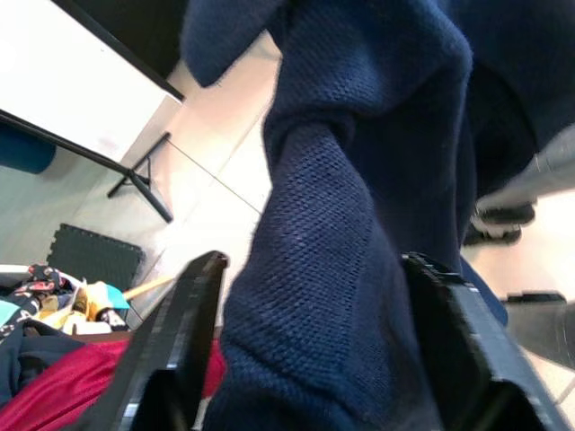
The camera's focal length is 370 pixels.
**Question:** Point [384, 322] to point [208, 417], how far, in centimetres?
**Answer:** roughly 4.5 cm

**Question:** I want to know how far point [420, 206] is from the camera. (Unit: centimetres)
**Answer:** Point [420, 206] sits about 12.2 cm away.

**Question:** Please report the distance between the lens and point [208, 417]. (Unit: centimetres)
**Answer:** 7.7 cm or so.

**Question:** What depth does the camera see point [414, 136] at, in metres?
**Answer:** Its depth is about 0.104 m.

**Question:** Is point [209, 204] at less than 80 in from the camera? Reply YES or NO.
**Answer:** YES

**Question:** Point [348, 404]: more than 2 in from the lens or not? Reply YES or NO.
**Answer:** YES

